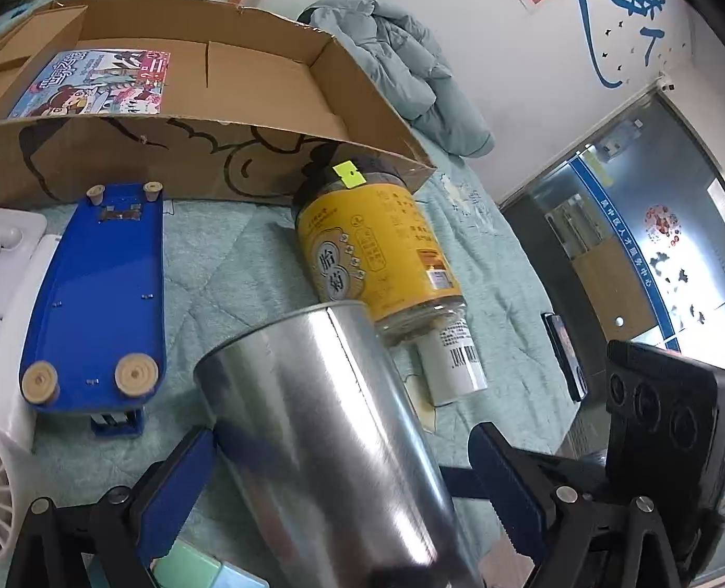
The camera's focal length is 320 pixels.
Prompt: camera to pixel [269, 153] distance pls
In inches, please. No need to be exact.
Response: approx. 8 in

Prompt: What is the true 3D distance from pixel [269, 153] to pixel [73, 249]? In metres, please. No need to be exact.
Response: approx. 0.13 m

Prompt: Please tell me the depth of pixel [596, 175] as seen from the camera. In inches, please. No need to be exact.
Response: approx. 74 in

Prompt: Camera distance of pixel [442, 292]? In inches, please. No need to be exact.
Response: approx. 7 in

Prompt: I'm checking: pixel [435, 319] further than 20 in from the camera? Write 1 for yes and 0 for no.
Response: 0

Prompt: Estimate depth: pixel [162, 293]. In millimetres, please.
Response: approx. 118 mm

